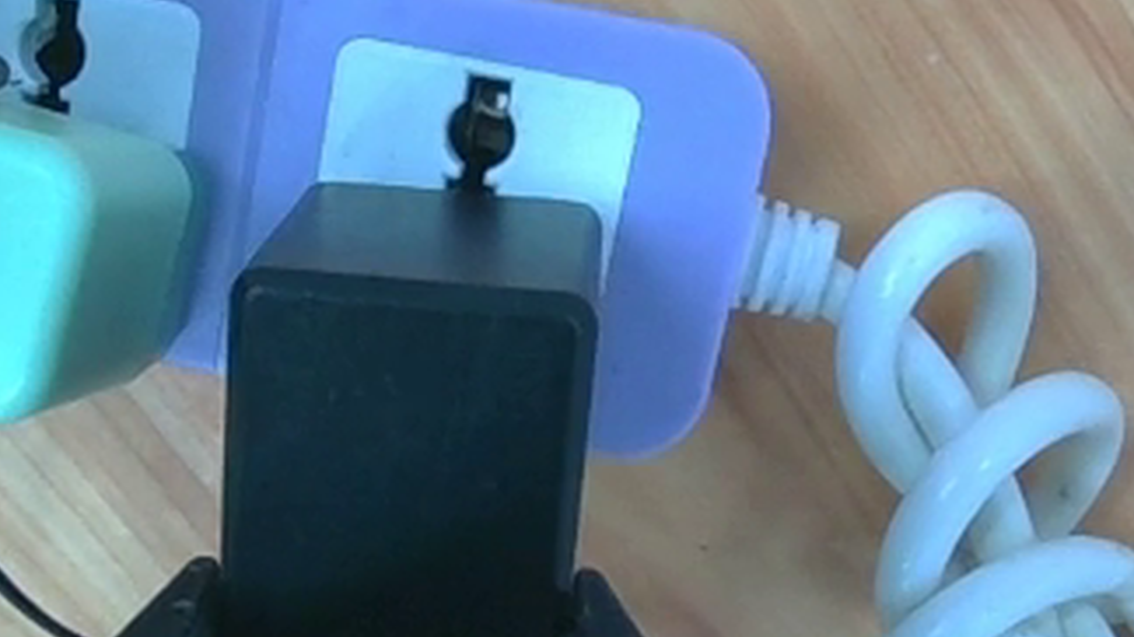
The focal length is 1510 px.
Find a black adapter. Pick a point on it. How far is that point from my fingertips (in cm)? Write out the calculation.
Where the fingertips would meet: pixel (395, 599), depth ~ 14.9 cm
Black adapter: pixel (404, 446), depth ~ 12.2 cm
Forward = object depth - fingertip depth = 12.2 - 14.9 = -2.7 cm
Right of the fingertips ~ 0.2 cm
Down from the fingertips ~ -1.6 cm
Total distance = sqrt(forward**2 + right**2 + down**2) = sqrt((-2.7)**2 + 0.2**2 + (-1.6)**2) = 3.1 cm
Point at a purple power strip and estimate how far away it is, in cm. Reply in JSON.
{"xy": [666, 183], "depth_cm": 16.6}
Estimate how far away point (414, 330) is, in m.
0.119
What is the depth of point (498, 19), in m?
0.165
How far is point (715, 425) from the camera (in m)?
0.211
